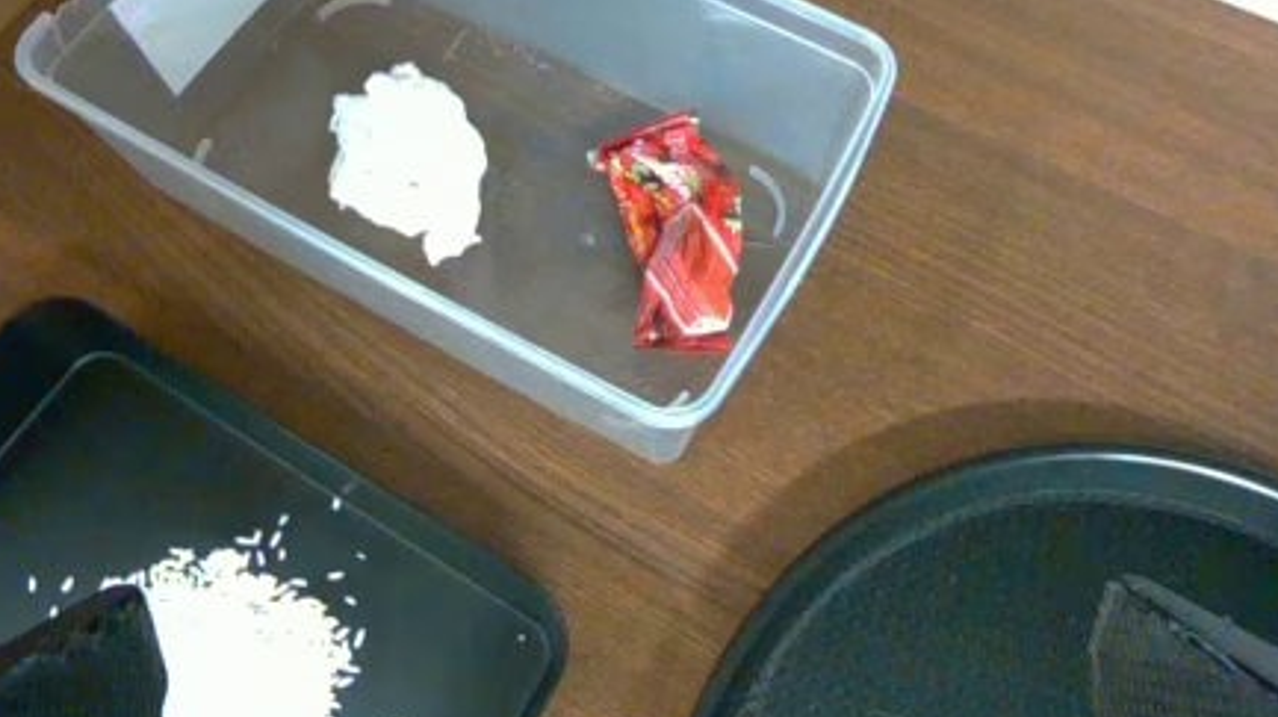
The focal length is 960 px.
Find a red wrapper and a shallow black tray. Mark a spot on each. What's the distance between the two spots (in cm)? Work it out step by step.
Red wrapper: pixel (662, 163), depth ≈ 43.2 cm
Shallow black tray: pixel (84, 455), depth ≈ 40.2 cm
Difference across the image ≈ 27.6 cm
Depth difference = 43.2 − 40.2 = 3.0 cm
Total distance = √(difference across the image² + depth difference²) = √(27.6² + 3.0²) = 27.8 cm
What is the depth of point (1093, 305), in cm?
43.9
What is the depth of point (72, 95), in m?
0.374
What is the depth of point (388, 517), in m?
0.388
